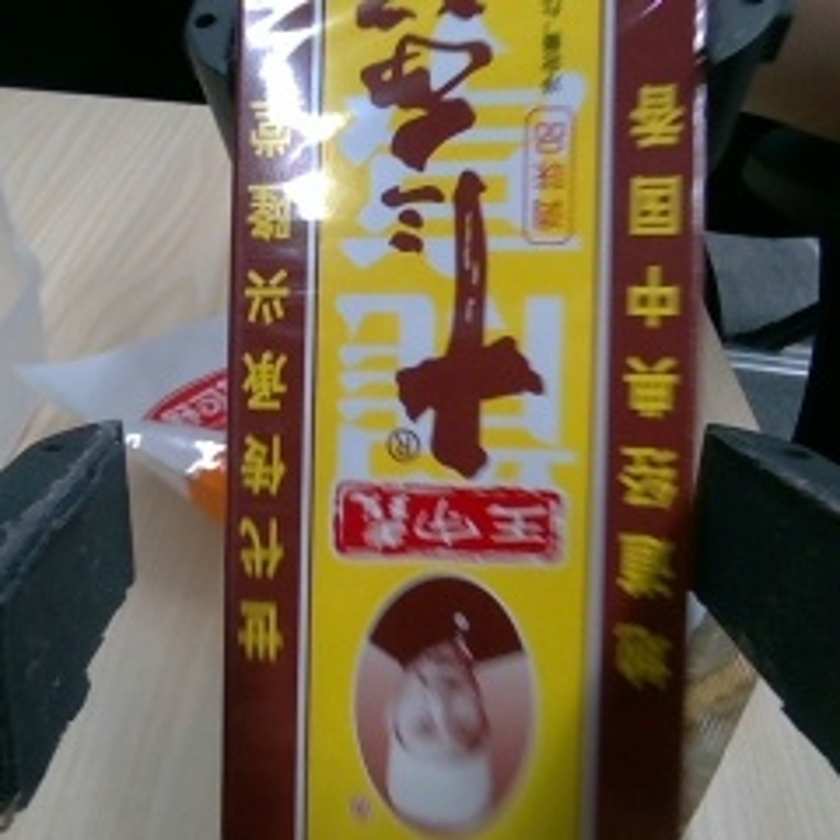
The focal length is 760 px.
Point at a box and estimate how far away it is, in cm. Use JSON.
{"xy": [470, 134], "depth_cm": 8.9}
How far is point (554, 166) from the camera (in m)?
0.088
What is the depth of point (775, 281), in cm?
168.9
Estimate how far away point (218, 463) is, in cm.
20.3
